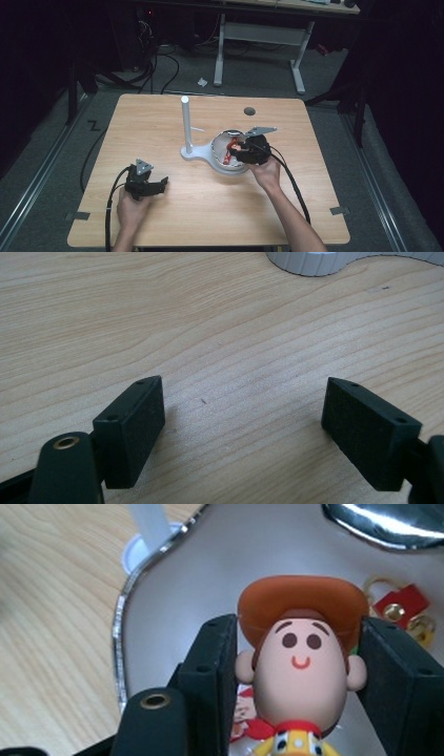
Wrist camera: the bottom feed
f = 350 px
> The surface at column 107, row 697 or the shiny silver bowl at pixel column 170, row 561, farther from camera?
The surface at column 107, row 697, it's more distant.
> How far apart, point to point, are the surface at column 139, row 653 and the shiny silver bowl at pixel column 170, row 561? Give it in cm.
About 3.7 cm, straight-line.
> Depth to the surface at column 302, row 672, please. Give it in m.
0.084 m or so.
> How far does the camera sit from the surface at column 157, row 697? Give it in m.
The camera is 0.074 m from the surface at column 157, row 697.
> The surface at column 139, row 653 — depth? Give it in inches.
I'd say 5.4 in.
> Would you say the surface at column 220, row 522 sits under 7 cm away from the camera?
No
